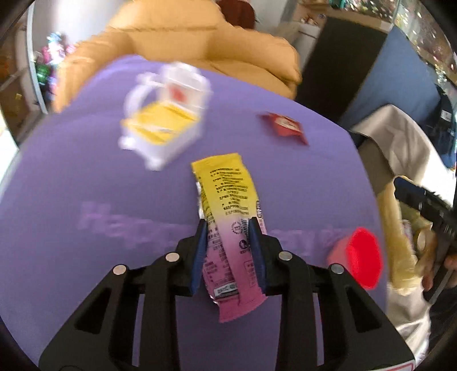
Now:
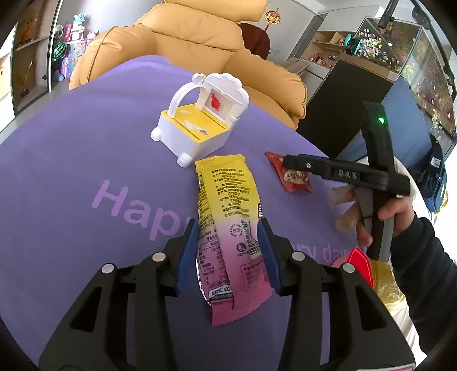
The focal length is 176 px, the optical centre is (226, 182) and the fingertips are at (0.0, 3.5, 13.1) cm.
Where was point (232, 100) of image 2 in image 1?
[192, 89]
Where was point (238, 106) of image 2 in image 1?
[200, 94]
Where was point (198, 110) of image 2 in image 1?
[162, 108]
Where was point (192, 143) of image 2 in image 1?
[157, 146]
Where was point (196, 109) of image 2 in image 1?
[160, 107]
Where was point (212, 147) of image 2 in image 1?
[184, 143]
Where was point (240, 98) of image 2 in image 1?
[198, 85]
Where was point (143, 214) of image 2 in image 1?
[125, 226]
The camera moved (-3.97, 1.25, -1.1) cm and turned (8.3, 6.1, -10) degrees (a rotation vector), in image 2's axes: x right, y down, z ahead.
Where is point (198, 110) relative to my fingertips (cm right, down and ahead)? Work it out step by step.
Same point in image 1: (162, 108)
Lens distortion: large, but it has little effect on this depth
With the camera's turn undone = (162, 108) rotated by (-8.3, -6.1, 10) degrees = (156, 123)
Disparity in x = 156 - 198 = -42 px
Pixels from centre = 156 - 226 = -70 px
Depth = (focal length * move right - pixels from centre * move ahead) / disparity = (176 * (-3.97) - (-70) * (-1.1)) / (-42) = (-698.72 - 77) / (-42) = -775.72 / (-42) = 18.5 cm
Right of the camera ≈ -3.2 cm
Down from the camera ≈ -8.1 cm
Offset = (right, down, depth) - fingertips = (-3.2, -8.1, 18.5) - (0.0, 3.5, 13.1) = (-3.2, -11.6, 5.4) cm
Between the fingers? no
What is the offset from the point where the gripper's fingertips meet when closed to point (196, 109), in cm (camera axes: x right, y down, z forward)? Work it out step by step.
Same point in image 1: (160, 107)
Lens distortion: too large to triangulate
Depth ≈ 17.9 cm
Right of the camera ≈ -3.3 cm
Down from the camera ≈ -8.0 cm
Offset = (right, down, depth) - fingertips = (-3.3, -8.0, 17.9) - (0.0, 3.5, 13.1) = (-3.3, -11.5, 4.8) cm
Between the fingers? no
